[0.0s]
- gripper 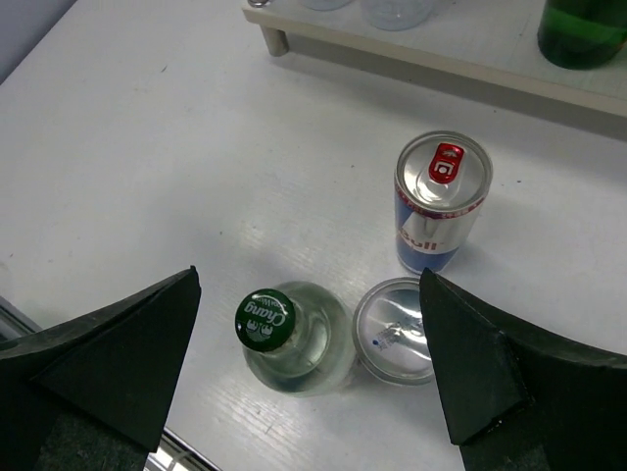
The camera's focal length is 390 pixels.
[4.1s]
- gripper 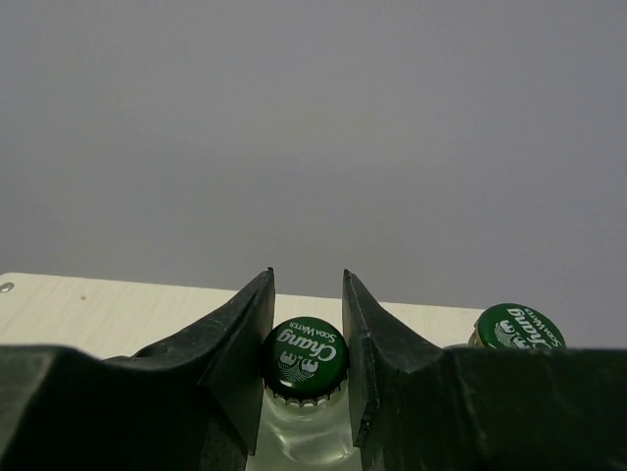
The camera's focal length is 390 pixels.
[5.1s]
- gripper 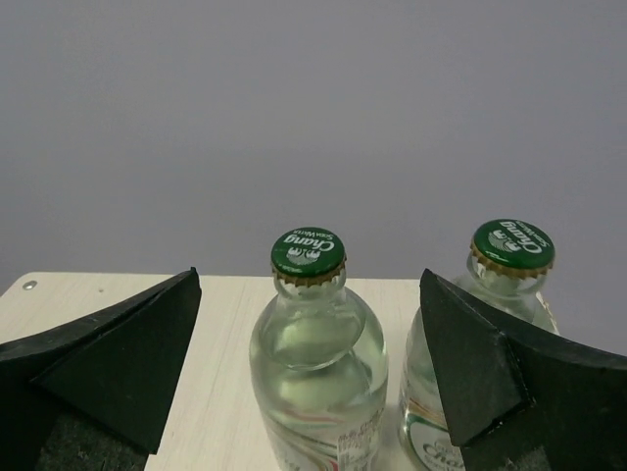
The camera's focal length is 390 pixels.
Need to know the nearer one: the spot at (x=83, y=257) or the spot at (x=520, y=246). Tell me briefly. The spot at (x=520, y=246).
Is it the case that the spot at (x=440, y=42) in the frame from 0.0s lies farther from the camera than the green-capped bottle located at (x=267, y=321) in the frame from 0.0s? Yes
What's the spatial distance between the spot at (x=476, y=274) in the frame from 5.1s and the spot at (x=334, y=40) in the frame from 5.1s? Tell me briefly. I get 298 mm.
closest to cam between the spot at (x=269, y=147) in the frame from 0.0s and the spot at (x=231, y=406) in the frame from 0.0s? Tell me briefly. Pretty sure it's the spot at (x=231, y=406) in the frame from 0.0s.
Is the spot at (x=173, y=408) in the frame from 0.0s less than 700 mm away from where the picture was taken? Yes
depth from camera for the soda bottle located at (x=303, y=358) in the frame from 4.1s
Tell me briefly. About 114 mm.
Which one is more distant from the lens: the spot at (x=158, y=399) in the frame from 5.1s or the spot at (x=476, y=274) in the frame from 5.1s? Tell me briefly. The spot at (x=476, y=274) in the frame from 5.1s is more distant.
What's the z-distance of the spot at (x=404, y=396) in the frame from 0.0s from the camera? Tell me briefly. The spot at (x=404, y=396) in the frame from 0.0s sits about 293 mm away.
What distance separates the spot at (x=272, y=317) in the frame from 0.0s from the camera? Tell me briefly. Depth: 153 mm.
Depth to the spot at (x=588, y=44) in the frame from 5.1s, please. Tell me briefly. It's roughly 338 mm from the lens.
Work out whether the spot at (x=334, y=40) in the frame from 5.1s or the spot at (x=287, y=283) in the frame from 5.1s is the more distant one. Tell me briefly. The spot at (x=334, y=40) in the frame from 5.1s is deeper.
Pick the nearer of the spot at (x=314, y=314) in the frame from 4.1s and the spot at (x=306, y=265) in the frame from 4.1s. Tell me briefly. I'd say the spot at (x=314, y=314) in the frame from 4.1s.
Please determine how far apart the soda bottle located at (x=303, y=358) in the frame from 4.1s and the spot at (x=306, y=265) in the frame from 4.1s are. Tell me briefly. It's about 404 mm.
